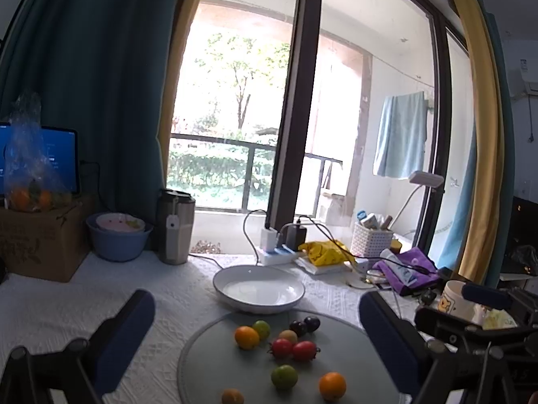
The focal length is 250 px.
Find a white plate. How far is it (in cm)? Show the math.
Location: (257, 289)
Edge pixels: (213, 285), (304, 294)
Span in the image = √((304 − 213)² + (294 − 285)²) = 91 px
Real span ≈ 17.4 cm
Distance = focal length × real span ÷ span in the image = 250 × 17.4 ÷ 91 = 47.8 cm
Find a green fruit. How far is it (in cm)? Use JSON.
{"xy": [284, 377], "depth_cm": 24.8}
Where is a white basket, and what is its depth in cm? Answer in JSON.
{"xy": [369, 242], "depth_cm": 64.4}
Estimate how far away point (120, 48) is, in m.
0.417
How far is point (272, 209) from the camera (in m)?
0.771
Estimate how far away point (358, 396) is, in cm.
23.8
